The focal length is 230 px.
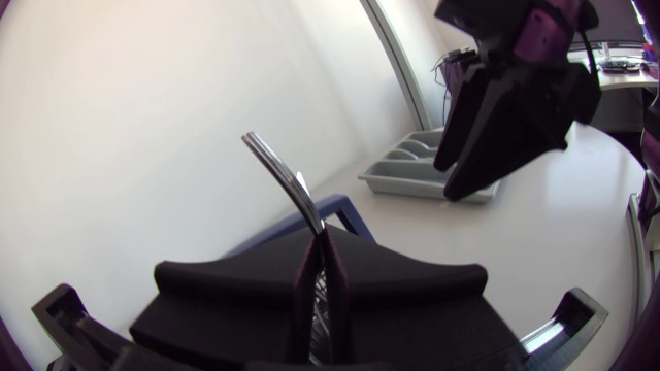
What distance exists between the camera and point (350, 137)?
0.95 meters

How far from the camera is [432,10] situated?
1.54 meters

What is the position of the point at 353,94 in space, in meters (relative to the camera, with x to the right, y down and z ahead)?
(0.142, -0.319, 0.971)

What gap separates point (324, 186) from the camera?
0.81 meters

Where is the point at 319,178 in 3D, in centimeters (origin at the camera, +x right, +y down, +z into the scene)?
(-0.4, 4.0, 85.6)

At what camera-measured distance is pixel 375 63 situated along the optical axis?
1.07 m

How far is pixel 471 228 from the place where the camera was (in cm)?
32.2

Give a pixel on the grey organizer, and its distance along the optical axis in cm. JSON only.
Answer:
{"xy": [423, 169], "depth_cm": 52.2}

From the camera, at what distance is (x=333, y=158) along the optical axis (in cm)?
89.9

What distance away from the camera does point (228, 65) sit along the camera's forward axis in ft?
2.19

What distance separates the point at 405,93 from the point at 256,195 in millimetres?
677

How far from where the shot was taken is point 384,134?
1076 mm

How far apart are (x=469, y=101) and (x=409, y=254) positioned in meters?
0.28

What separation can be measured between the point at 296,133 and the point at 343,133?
0.22 m

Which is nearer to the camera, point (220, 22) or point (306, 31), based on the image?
point (220, 22)

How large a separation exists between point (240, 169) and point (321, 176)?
0.30 m

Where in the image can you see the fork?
[287, 177]

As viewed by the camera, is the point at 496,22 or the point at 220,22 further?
the point at 220,22

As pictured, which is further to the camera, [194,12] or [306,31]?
[306,31]
